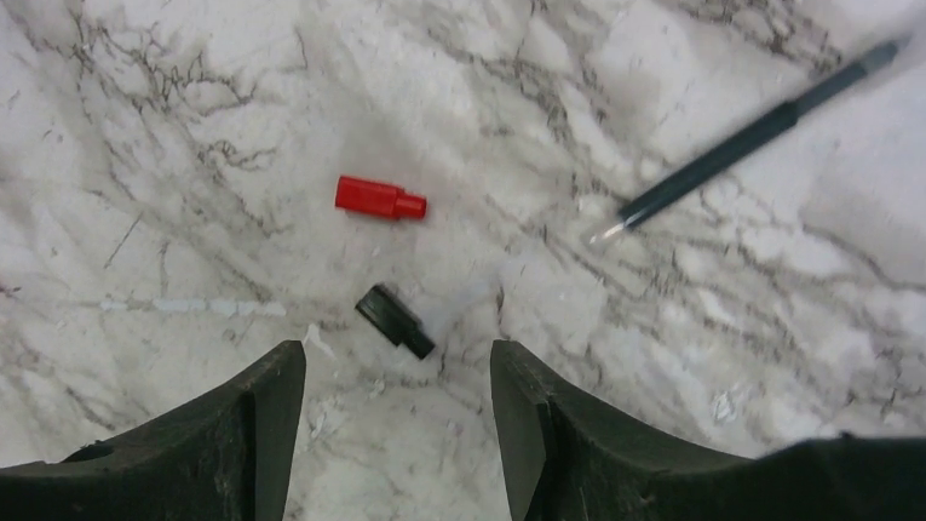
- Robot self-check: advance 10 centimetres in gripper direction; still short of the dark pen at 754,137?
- No.
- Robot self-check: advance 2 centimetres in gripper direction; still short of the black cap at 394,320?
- Yes.
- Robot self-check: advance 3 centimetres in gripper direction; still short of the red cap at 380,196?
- Yes.
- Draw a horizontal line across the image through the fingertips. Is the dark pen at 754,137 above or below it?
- Above.
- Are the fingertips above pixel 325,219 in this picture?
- No.
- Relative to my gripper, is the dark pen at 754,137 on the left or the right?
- Right.
